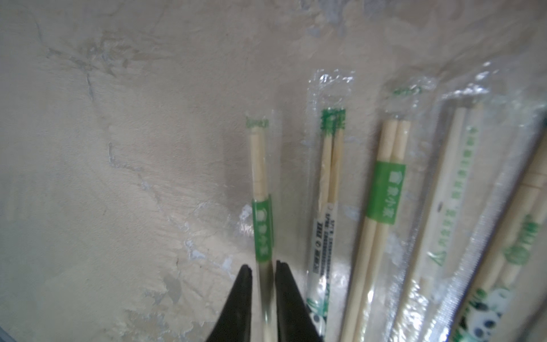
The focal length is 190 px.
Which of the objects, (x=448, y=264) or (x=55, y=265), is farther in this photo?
(x=55, y=265)

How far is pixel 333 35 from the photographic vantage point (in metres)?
0.092

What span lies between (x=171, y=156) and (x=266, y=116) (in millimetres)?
67

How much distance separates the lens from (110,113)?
133 millimetres

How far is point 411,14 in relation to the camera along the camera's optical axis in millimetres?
83

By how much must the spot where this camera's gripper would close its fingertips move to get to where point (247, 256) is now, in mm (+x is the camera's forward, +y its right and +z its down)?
(23, -12, 1)

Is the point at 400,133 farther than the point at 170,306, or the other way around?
the point at 170,306

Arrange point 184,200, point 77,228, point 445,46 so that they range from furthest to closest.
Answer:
1. point 77,228
2. point 184,200
3. point 445,46

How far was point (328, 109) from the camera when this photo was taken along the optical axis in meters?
0.095

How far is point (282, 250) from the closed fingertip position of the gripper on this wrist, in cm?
1.9

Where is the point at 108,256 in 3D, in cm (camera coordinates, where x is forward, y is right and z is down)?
(15.0, -12.4, 6.6)

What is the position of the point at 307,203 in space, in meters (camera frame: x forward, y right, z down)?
(0.104, 0.022, 0.019)

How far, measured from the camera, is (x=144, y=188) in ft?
0.437

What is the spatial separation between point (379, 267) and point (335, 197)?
0.039m

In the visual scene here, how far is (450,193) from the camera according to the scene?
0.272ft

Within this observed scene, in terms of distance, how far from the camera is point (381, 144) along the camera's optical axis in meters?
0.089

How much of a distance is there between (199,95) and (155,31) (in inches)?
1.84

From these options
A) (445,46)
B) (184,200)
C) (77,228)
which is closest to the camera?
(445,46)

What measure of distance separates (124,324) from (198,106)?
172 millimetres

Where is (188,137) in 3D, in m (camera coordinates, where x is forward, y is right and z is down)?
(0.120, -0.049, -0.017)

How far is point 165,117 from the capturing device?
12.2 centimetres

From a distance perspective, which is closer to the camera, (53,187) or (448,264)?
(448,264)

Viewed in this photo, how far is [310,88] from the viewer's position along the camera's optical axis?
0.318ft

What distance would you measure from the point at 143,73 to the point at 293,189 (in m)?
0.117

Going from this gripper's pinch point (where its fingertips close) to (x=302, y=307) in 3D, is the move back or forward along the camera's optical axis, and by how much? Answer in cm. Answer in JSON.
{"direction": "back", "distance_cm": 2.8}

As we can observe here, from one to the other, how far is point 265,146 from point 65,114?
15.7 centimetres

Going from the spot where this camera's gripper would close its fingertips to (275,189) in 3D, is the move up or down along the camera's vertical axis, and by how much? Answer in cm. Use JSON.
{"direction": "up", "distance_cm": 3.8}
